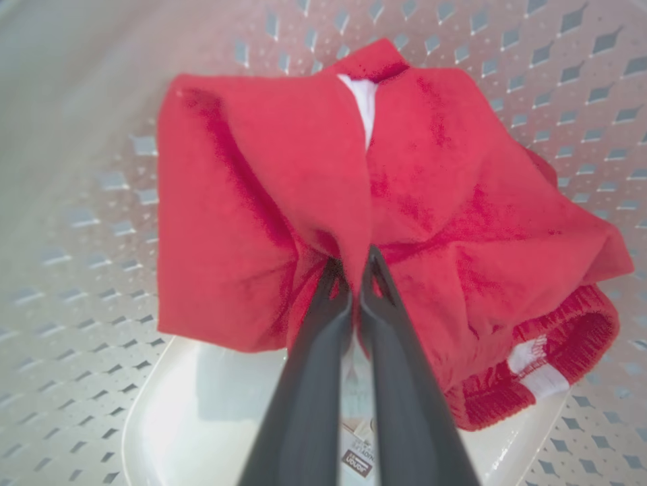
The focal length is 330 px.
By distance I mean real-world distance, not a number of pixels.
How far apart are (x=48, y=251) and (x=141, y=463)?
0.147 m

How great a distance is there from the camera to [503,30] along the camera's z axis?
99 mm

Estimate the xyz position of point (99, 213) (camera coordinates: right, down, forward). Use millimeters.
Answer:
(-69, -9, 108)

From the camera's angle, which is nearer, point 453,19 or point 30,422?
point 453,19

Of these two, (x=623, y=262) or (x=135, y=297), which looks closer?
(x=623, y=262)

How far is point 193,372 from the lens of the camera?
0.651ft

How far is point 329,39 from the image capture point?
0.118 meters

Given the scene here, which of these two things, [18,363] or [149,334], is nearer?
[18,363]

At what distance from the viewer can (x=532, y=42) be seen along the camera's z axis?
9.6 centimetres

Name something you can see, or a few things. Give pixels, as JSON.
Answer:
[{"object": "label sticker", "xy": [356, 462]}]

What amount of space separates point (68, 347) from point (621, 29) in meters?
0.211

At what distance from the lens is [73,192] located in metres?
0.097

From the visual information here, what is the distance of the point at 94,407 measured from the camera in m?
0.167

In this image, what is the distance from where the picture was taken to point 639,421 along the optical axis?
4.64 inches

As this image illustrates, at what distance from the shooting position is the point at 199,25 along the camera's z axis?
0.293ft

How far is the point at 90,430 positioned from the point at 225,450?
0.068 meters

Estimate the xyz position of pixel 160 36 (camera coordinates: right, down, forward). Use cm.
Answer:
(-4.1, -5.2, 8.5)

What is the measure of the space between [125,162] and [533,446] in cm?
21.8
